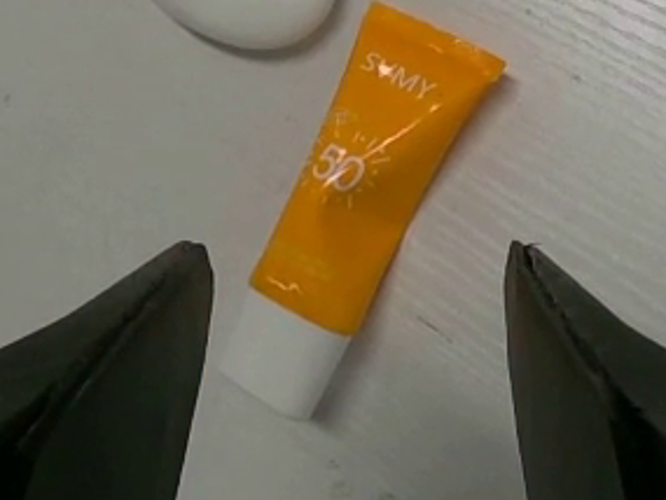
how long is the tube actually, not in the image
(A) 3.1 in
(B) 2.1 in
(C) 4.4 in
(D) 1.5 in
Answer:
(C) 4.4 in
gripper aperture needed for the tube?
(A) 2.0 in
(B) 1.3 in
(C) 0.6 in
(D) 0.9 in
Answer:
(B) 1.3 in
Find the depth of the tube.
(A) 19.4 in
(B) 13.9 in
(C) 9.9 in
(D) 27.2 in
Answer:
(C) 9.9 in
